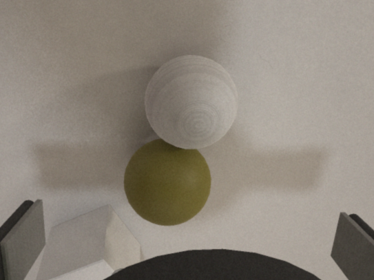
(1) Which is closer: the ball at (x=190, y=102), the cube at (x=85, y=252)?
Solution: The ball
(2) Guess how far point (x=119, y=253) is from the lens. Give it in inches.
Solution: Around 7.0 inches
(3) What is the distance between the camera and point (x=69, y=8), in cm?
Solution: Around 13.4 centimetres
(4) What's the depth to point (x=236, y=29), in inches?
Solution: Around 5.8 inches
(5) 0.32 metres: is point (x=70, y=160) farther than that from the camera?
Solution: No
